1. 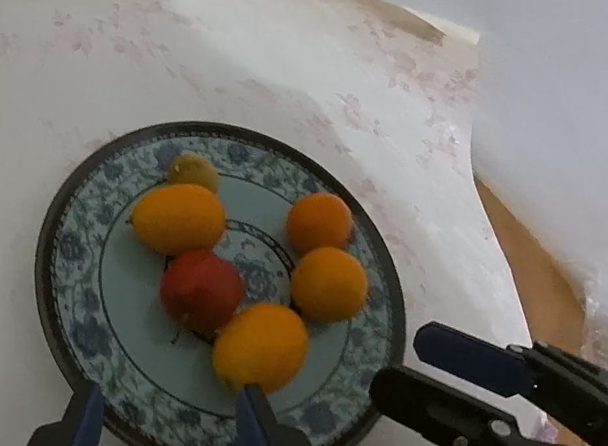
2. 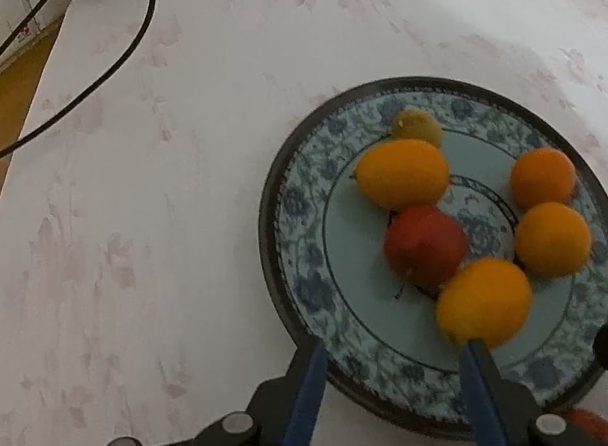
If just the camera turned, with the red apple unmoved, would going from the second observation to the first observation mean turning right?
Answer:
yes
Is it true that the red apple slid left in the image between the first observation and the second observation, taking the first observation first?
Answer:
no
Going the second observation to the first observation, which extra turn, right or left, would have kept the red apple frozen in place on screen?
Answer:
left
